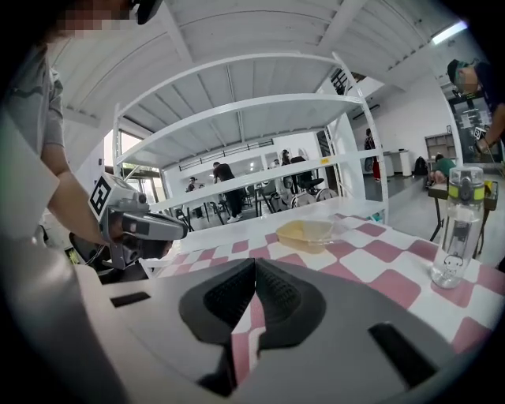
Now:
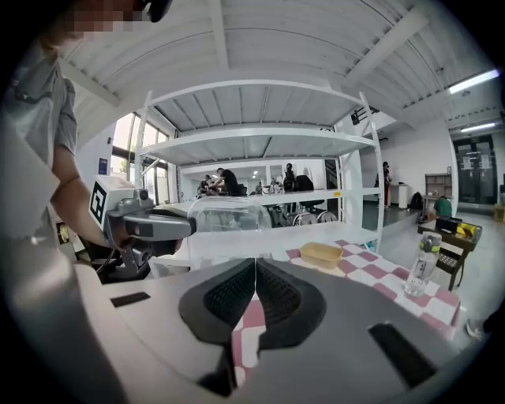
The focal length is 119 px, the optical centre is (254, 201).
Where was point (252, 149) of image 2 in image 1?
[228, 134]
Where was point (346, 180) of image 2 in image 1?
[338, 149]
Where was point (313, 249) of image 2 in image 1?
[298, 229]
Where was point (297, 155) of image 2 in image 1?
[279, 132]
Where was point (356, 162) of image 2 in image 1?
[346, 129]
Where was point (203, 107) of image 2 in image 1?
[170, 105]
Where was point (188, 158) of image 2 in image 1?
[166, 158]
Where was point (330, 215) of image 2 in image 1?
[329, 191]
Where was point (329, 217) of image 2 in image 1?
[328, 194]
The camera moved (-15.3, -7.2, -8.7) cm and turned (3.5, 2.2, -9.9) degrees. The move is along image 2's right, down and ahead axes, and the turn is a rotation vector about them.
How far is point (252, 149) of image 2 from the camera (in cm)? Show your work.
Same point in image 1: (228, 134)
Lens distortion: too large to triangulate
Depth by eye ≈ 101.7 cm
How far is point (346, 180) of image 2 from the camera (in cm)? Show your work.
Same point in image 1: (338, 149)
Lens distortion: too large to triangulate
Depth by eye ≈ 125.3 cm
